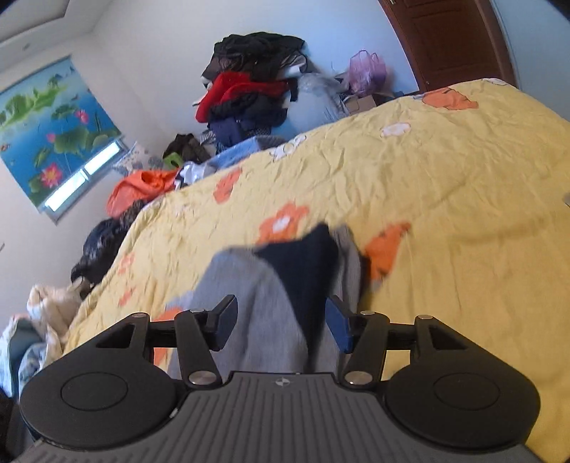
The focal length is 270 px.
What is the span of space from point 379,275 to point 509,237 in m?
0.139

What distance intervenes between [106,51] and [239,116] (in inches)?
90.42

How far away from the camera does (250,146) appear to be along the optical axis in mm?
927

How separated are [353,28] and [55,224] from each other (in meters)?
2.940

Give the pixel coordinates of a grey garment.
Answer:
[260,296]

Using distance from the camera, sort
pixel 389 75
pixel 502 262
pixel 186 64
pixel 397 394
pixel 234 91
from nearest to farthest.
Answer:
pixel 397 394, pixel 502 262, pixel 234 91, pixel 389 75, pixel 186 64

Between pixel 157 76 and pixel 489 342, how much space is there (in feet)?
10.203

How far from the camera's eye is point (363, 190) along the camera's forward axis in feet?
1.190

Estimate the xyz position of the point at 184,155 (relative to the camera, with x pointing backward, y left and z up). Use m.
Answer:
(-2.488, 0.993, 0.851)

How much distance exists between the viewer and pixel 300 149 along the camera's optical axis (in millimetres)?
579

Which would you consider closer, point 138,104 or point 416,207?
point 416,207

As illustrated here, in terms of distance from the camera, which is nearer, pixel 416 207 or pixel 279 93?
pixel 416 207

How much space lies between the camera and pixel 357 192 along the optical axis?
0.368 metres

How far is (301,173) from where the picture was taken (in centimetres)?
50.8

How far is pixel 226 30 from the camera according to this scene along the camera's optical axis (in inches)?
69.87

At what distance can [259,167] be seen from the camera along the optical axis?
2.114 feet

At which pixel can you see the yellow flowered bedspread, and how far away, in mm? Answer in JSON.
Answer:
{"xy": [445, 199], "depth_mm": 259}

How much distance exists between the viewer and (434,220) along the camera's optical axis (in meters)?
0.249

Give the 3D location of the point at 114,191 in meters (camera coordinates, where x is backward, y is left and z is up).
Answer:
(-1.151, 0.856, 0.241)
